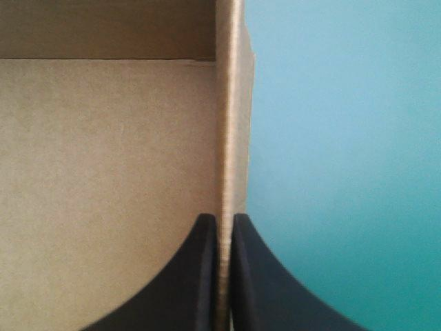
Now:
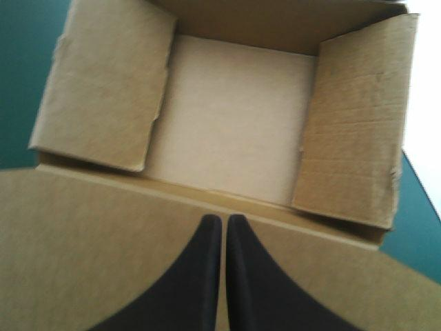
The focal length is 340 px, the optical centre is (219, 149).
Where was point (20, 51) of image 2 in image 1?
out of view
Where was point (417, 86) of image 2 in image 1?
out of view
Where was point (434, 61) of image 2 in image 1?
out of view
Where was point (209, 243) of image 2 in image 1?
on the gripper
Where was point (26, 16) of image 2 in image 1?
out of view
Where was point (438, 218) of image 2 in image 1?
out of view
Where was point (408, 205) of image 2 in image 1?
out of view
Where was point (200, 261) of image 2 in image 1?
on the gripper
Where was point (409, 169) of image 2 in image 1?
out of view
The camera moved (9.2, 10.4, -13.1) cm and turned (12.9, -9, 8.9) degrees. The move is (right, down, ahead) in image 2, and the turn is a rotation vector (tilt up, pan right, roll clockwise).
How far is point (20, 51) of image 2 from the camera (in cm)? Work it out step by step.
Same point in image 1: out of view, so can't triangulate
Depth by eye ≈ 42.0 cm
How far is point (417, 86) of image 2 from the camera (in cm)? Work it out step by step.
Same point in image 1: out of view, so can't triangulate
Depth by eye ≈ 37.2 cm
